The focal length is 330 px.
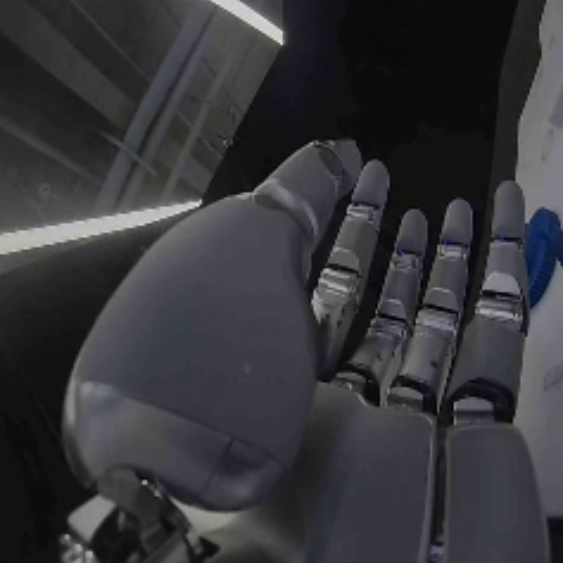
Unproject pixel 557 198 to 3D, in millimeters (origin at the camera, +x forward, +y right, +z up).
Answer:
(158, 170, 31)

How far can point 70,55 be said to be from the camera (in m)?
1.765

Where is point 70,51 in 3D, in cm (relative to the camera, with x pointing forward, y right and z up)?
(175.3, -151.6, 123.5)

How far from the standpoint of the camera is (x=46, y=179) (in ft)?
6.544

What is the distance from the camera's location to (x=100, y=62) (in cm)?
197.1

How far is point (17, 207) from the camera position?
1897 mm

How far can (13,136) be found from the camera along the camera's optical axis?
66.29 inches

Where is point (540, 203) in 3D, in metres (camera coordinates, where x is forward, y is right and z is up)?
(0.185, 0.181, 0.034)

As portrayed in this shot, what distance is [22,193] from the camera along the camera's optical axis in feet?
6.192

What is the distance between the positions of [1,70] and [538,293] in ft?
8.454

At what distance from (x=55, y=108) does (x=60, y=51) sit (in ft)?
1.095

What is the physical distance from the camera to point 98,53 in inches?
75.93

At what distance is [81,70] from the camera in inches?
74.14

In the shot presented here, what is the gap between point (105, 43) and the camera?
76.21 inches
